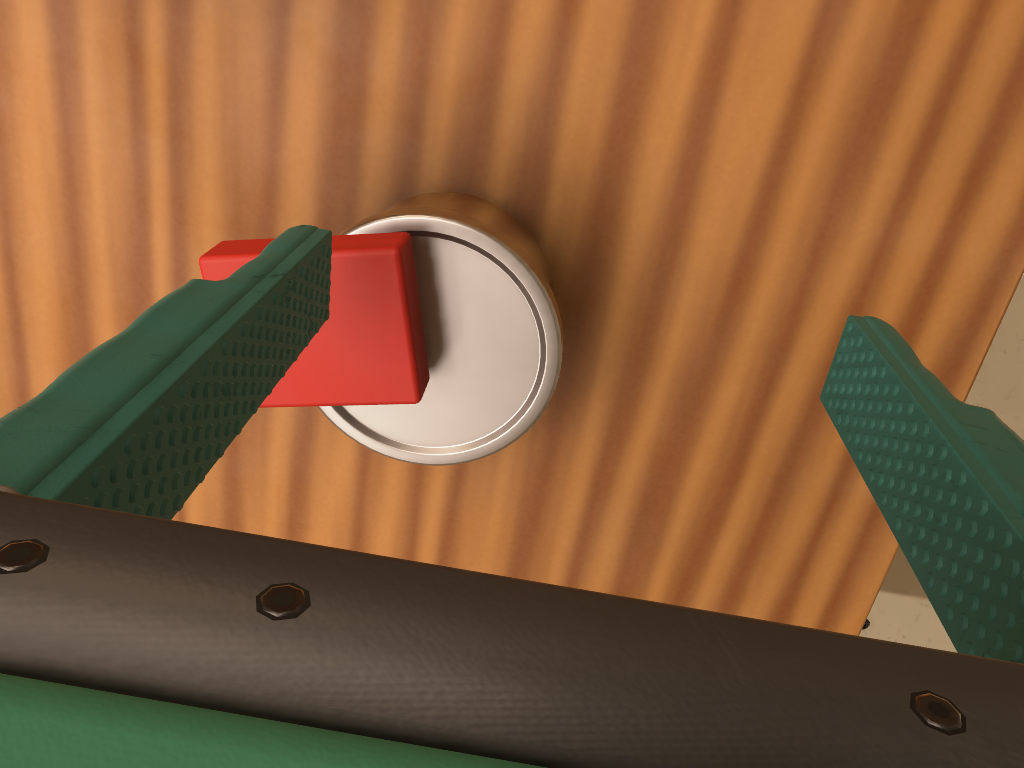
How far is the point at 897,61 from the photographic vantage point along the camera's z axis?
0.862 ft

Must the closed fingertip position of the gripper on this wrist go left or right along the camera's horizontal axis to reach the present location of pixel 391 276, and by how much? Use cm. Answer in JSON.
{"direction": "left", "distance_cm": 5.2}

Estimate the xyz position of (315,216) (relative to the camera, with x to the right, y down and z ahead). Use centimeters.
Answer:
(-7.3, -6.2, 30.3)

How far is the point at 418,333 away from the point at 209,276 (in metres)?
0.062

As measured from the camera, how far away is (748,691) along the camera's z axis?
0.232 feet

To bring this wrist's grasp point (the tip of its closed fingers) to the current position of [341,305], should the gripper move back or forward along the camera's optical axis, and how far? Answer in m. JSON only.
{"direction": "forward", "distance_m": 0.029}

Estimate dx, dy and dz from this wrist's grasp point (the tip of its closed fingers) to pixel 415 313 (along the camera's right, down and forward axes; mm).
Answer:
(-46, -4, 38)

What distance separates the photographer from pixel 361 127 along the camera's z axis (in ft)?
0.941

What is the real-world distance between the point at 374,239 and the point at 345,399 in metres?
0.050

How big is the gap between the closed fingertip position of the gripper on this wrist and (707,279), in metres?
0.111

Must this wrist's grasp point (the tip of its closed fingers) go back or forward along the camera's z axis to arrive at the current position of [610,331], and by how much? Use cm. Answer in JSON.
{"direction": "forward", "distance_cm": 10.7}

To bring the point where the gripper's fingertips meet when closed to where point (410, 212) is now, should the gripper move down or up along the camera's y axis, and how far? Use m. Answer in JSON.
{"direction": "up", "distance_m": 0.034}

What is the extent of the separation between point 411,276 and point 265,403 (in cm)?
6.2

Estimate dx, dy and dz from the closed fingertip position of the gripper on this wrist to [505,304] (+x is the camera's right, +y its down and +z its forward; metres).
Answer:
(-0.020, -0.007, 0.047)

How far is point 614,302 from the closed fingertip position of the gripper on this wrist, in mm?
104

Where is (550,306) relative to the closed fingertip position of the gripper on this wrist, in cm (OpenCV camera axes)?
(-0.6, -0.6, 4.4)

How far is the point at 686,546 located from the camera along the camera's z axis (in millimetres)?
355

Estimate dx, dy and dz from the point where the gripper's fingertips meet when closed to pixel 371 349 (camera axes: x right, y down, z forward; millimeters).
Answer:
(-59, 7, 35)

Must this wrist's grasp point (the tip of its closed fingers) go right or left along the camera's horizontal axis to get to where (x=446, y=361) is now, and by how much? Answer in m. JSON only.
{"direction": "left", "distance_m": 0.039}

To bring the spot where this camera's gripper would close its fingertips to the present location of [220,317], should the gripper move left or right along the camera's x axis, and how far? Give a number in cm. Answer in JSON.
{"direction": "left", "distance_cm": 7.1}
